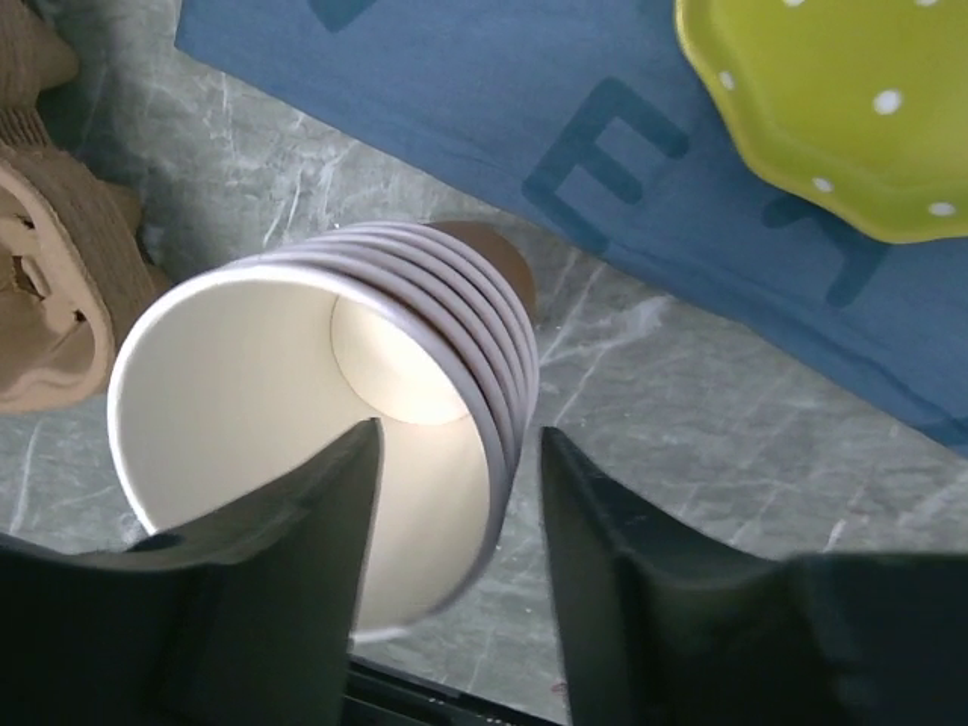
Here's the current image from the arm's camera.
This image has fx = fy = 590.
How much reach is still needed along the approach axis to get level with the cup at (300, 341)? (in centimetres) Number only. 4
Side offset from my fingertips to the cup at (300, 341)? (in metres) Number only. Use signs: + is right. -0.05
